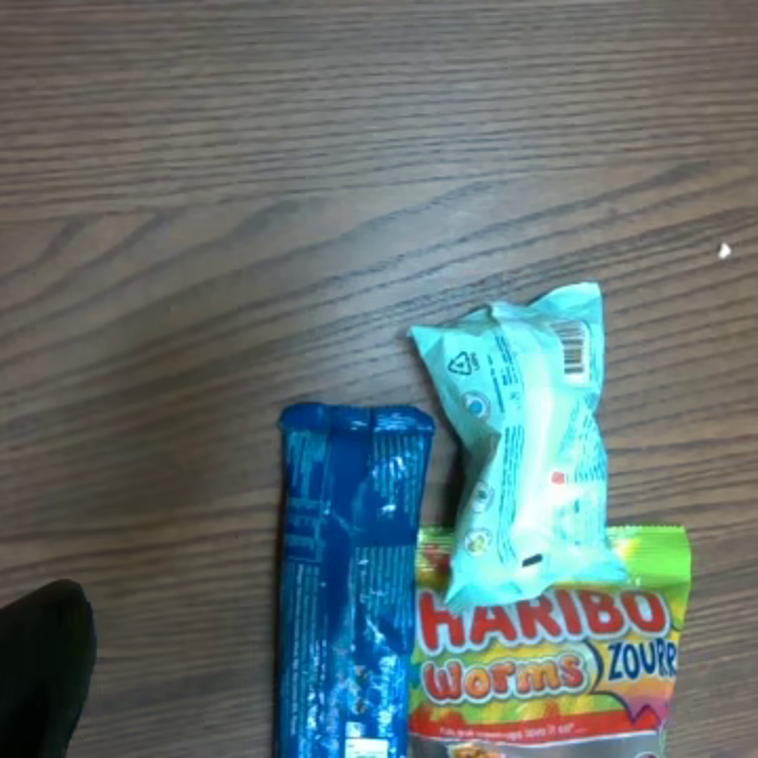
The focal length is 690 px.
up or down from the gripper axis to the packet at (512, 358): down
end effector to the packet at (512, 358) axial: 17.0 cm
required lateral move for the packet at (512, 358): right
